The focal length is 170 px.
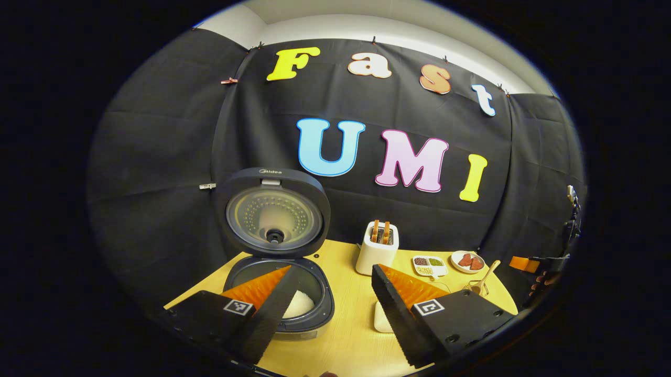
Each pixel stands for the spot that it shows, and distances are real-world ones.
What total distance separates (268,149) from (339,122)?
398 millimetres

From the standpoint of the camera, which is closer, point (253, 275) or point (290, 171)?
point (290, 171)

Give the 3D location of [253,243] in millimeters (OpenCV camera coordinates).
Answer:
(-195, 138, 350)

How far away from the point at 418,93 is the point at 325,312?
39.60 inches

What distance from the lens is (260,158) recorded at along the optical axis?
80.0 cm

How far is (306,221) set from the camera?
0.35 m

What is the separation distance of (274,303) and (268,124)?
3.032ft

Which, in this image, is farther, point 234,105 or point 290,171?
point 234,105

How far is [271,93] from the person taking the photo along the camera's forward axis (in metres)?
0.75

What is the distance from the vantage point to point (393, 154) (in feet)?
2.39

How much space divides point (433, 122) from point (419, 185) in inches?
14.55

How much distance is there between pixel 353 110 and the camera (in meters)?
0.71

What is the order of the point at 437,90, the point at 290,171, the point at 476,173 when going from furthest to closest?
the point at 476,173 > the point at 437,90 > the point at 290,171

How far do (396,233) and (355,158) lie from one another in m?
0.42

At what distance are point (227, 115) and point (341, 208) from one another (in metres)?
0.92

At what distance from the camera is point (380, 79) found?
25.44 inches

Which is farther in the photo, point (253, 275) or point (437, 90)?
point (437, 90)

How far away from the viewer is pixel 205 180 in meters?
0.74

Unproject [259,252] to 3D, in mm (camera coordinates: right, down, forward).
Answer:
(-187, 168, 358)

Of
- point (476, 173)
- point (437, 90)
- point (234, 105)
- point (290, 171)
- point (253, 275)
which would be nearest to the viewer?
point (290, 171)

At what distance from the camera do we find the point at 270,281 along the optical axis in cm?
10.8

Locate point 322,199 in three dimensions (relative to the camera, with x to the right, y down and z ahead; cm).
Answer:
(-2.4, 1.4, 30.2)

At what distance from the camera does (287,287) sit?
0.358 feet
